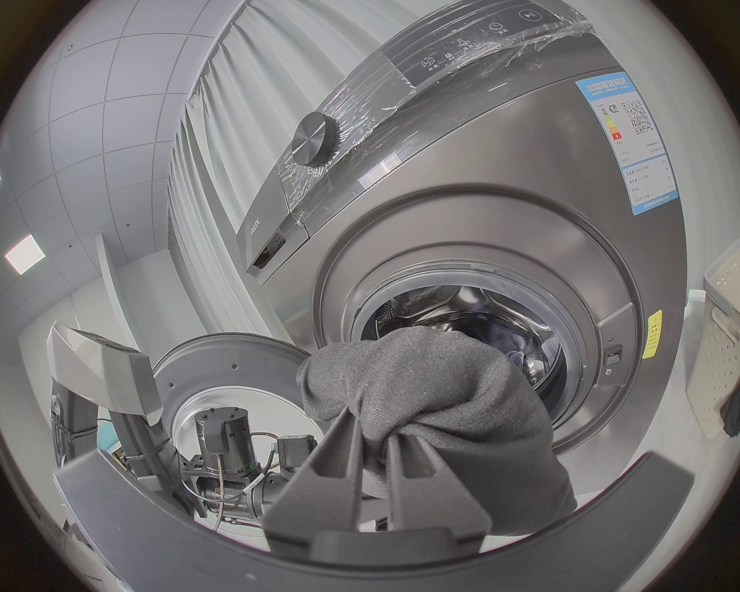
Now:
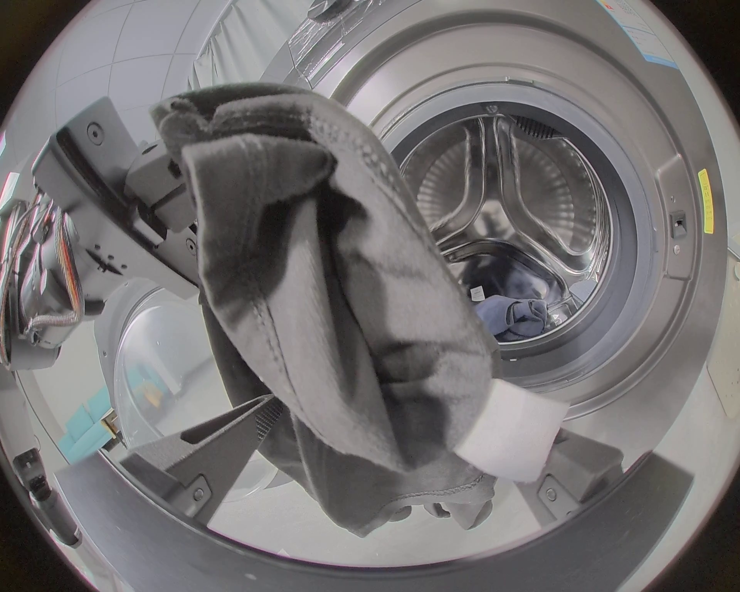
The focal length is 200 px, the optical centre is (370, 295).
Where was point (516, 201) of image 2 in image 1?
hidden
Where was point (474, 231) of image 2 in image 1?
[457, 301]
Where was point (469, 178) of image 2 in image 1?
hidden
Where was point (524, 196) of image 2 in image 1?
hidden
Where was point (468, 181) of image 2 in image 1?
hidden
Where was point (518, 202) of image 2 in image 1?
hidden
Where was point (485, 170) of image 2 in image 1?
hidden
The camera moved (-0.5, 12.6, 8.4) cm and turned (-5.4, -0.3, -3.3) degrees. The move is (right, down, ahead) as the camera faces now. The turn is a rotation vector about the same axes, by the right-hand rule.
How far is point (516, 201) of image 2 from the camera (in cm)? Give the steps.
In image 1: hidden, so can't triangulate
Depth by eye ≈ 32.7 cm
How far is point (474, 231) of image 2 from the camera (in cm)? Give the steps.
In image 1: (457, 301)
Lens distortion: too large to triangulate
Depth by eye ≈ 40.6 cm
